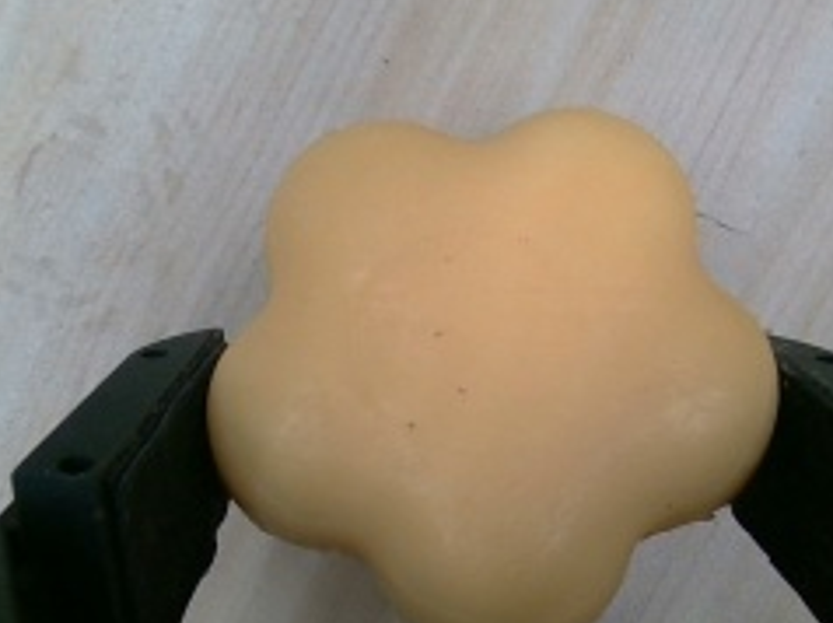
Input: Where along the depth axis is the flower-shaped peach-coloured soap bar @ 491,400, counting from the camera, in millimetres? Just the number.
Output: 75
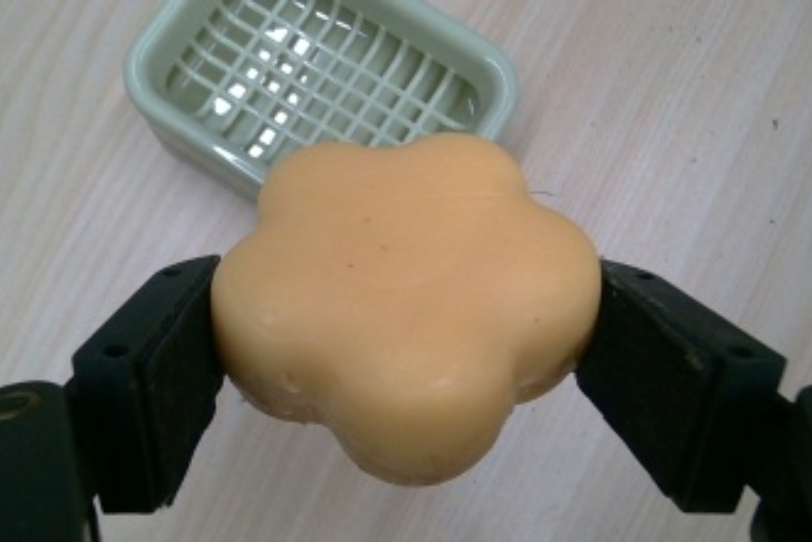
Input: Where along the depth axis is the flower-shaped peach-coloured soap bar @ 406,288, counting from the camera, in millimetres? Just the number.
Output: 79
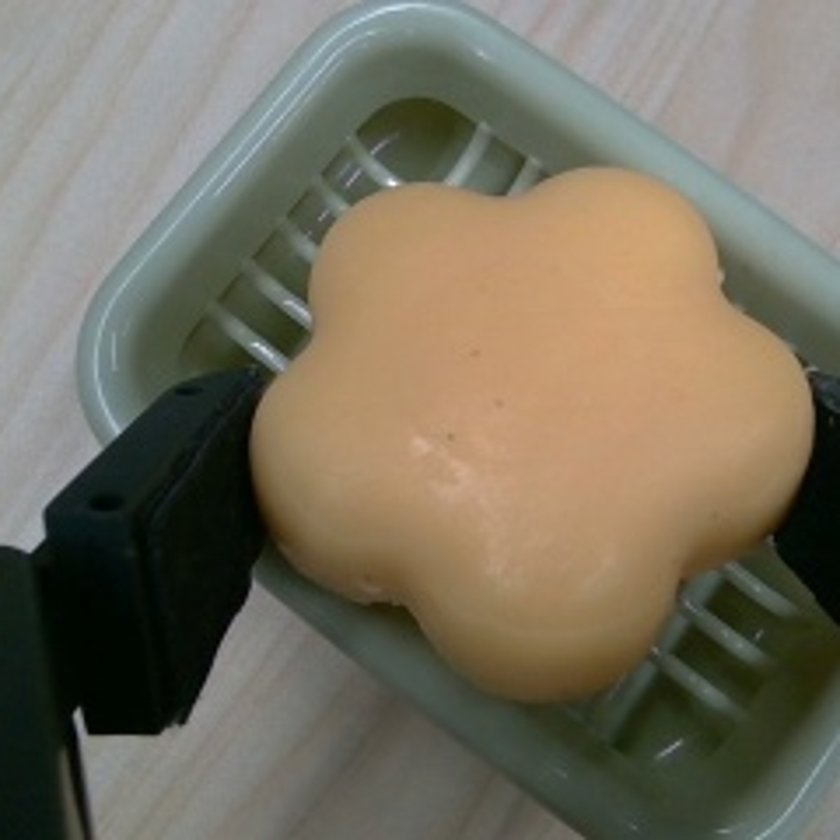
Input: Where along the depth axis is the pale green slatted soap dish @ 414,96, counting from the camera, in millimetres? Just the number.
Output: 122
